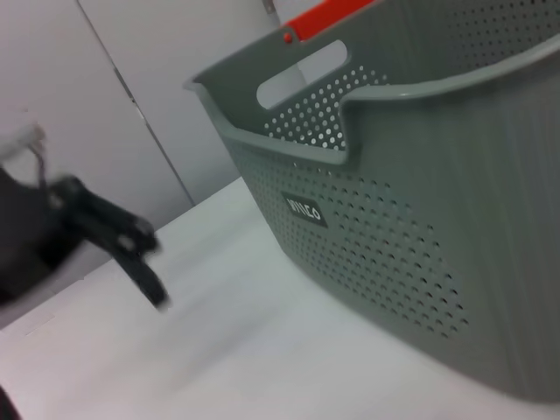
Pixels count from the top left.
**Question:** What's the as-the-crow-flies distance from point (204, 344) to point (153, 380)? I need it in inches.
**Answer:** 2 inches

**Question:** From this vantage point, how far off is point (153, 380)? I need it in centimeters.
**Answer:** 46 centimeters

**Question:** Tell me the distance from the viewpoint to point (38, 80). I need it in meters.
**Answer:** 0.72 meters

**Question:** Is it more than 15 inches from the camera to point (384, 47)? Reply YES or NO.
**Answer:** YES

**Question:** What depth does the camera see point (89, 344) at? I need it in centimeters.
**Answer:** 56 centimeters

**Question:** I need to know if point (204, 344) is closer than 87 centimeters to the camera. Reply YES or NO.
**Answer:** YES

